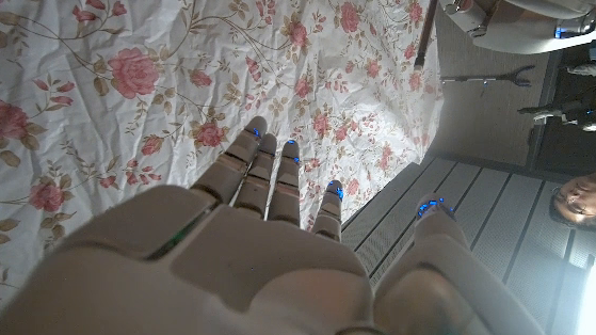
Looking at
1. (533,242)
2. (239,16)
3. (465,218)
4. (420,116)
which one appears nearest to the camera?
(239,16)

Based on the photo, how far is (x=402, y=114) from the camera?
98.3 cm

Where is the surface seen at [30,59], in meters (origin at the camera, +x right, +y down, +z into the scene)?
(-0.411, -0.154, 0.388)

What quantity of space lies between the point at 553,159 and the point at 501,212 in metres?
0.604

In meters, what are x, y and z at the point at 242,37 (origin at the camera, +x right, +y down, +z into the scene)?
(-0.127, -0.277, 0.558)

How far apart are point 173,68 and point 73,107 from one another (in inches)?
6.96

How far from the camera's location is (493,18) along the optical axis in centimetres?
22.8

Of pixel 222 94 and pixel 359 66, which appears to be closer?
pixel 222 94

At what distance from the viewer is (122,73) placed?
45.5 centimetres

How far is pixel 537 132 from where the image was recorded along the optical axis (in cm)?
164.7

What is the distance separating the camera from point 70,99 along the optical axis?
426mm

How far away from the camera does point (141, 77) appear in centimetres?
47.5

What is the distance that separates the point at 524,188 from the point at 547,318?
94.6 cm

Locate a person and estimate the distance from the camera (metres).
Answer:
(589, 196), 1.039 metres

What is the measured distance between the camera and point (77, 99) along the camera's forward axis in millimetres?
431

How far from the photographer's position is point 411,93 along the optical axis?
101.6 centimetres

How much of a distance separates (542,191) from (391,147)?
147.3 cm

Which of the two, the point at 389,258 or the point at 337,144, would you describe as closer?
the point at 337,144
